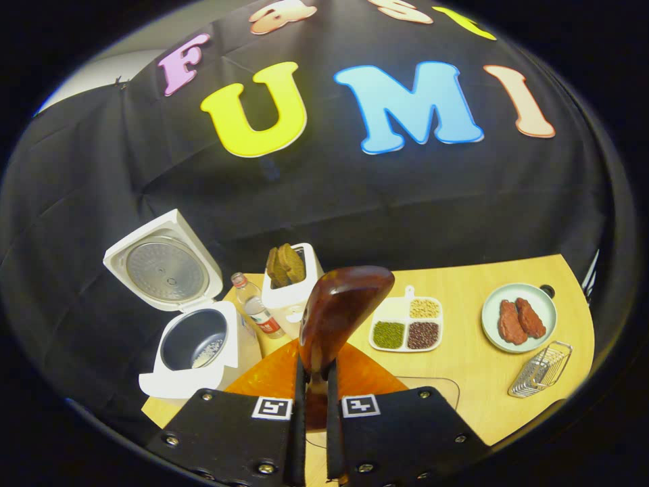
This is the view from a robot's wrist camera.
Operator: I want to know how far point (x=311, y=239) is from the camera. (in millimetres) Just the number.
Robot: 669
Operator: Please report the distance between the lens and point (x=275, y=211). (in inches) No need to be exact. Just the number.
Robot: 25
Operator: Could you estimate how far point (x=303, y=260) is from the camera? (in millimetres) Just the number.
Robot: 485
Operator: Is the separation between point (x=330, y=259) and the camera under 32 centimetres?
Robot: No.
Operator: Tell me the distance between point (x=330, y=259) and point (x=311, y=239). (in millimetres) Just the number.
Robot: 96
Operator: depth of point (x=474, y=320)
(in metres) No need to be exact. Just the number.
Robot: 0.35
